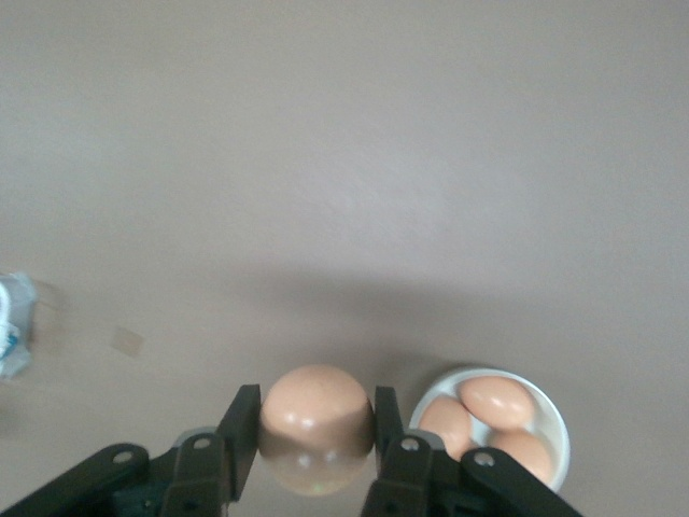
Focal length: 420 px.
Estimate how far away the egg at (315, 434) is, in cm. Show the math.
True span ≈ 4.3 cm
Edge pixels: (315, 365), (315, 495)
Span in the image = 495 − 365 = 130 px
Distance from the camera = focal length × true span ÷ span in the image = 420 × 4.3 ÷ 130 = 13.9 cm
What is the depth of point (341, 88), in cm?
36.4
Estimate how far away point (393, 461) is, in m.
0.11
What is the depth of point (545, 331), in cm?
35.6
